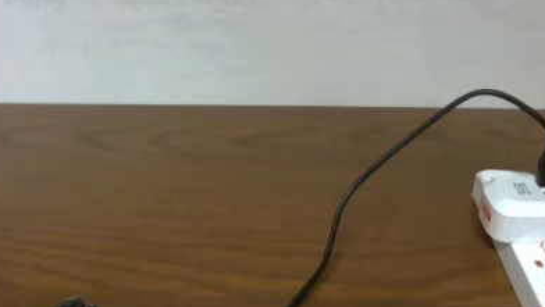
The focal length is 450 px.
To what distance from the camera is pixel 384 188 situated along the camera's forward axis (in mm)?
430

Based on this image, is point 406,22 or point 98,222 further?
point 406,22

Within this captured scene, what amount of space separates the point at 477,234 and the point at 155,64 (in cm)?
46.3

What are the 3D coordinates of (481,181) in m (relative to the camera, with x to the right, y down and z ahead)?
(0.166, 0.022, 0.344)

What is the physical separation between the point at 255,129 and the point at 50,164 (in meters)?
0.234

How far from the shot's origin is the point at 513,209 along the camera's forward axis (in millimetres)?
310

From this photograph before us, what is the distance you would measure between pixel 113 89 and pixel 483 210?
1.698 feet

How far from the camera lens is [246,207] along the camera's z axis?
42.0cm

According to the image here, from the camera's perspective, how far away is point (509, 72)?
1.854 ft

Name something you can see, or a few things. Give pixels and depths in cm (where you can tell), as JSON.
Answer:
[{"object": "cable", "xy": [314, 274]}, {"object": "pale wall", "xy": [287, 10], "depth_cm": 57.0}]

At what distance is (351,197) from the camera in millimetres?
422

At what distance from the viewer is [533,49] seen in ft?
1.797

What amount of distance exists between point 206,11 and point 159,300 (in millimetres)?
385

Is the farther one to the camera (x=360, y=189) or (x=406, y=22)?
(x=406, y=22)

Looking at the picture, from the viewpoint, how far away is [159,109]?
0.644m

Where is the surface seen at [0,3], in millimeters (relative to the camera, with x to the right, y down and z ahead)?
(-348, -192, 617)

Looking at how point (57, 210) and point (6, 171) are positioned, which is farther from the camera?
point (6, 171)

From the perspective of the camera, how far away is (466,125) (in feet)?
1.755
